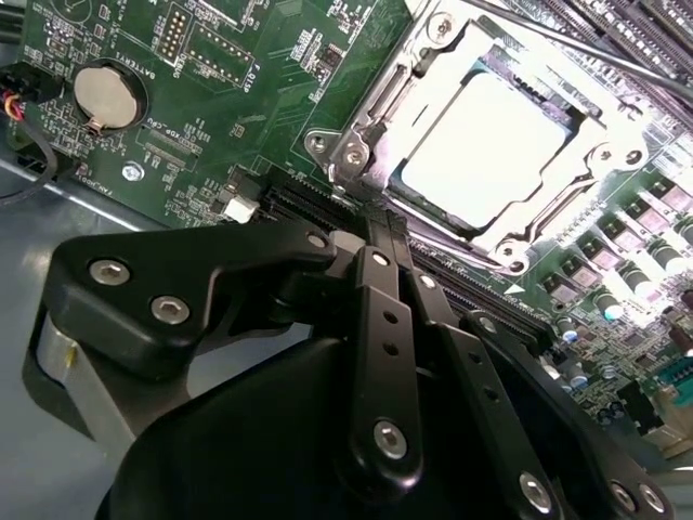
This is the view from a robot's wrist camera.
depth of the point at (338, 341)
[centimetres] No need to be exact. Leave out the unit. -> 9
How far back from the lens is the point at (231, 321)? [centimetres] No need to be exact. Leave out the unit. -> 10
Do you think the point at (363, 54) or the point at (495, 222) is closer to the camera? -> point at (363, 54)
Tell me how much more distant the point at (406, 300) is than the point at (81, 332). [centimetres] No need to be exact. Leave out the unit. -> 5
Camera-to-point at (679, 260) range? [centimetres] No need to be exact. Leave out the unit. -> 16
